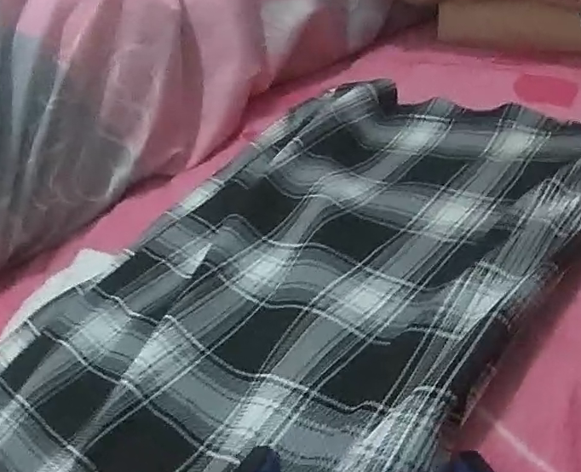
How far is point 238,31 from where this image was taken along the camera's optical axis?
0.45 metres

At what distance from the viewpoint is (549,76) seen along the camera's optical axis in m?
0.34

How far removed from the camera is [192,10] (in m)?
0.43

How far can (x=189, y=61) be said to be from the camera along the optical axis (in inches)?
16.95

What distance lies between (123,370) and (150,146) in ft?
0.72

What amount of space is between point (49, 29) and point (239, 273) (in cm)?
24.2

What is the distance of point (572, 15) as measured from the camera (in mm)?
379

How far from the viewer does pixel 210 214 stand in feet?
0.97

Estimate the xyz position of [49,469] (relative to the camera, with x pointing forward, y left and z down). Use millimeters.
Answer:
(183, 78, 71)

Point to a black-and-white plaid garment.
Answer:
(329, 264)

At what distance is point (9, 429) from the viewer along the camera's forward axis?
0.21m

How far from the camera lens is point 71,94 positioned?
1.241ft

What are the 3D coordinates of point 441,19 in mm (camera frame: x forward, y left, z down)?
(463, -112, -169)

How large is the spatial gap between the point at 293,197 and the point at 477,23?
0.24m
